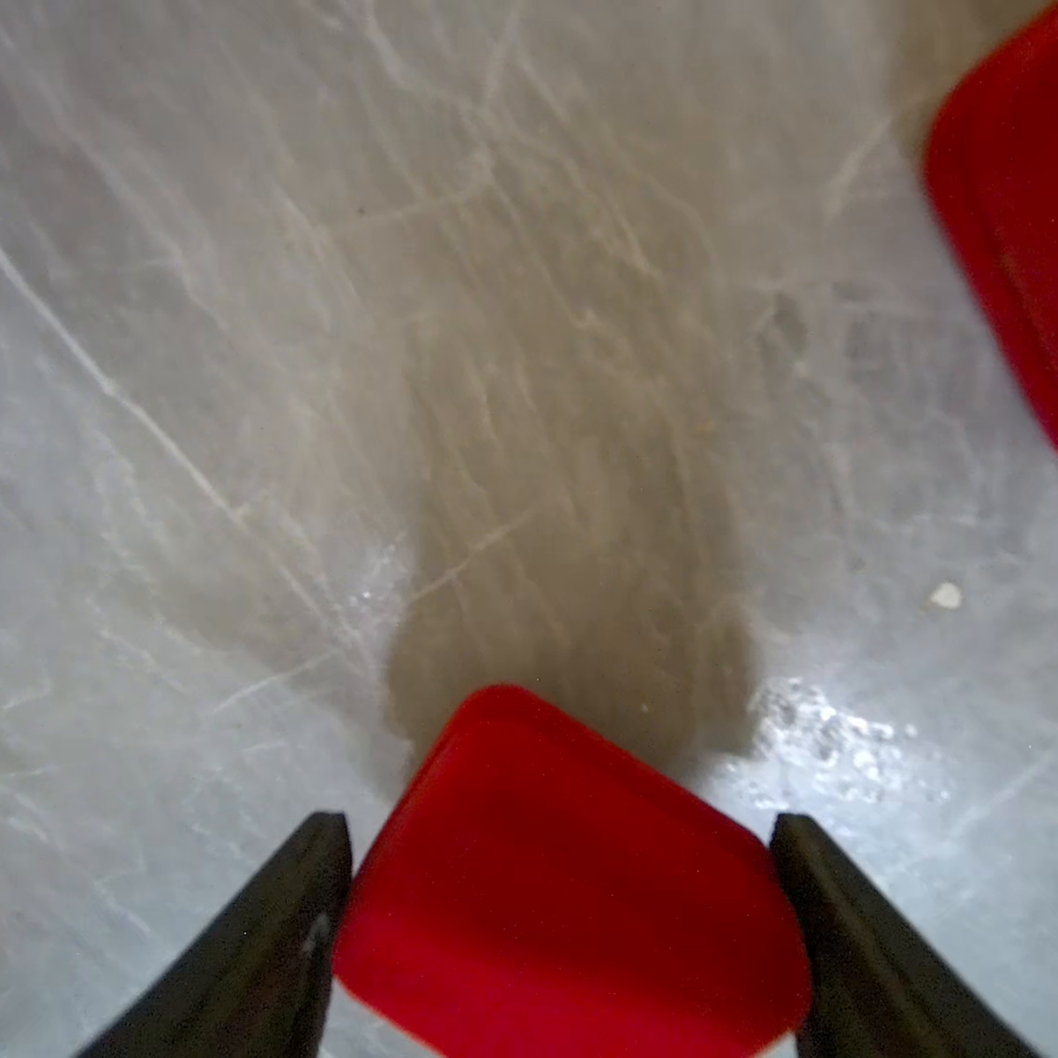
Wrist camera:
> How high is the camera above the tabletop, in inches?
It's 3.5 inches up.
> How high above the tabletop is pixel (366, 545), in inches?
It's 0.0 inches up.
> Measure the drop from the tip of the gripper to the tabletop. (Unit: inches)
I'd estimate 0.7 inches.
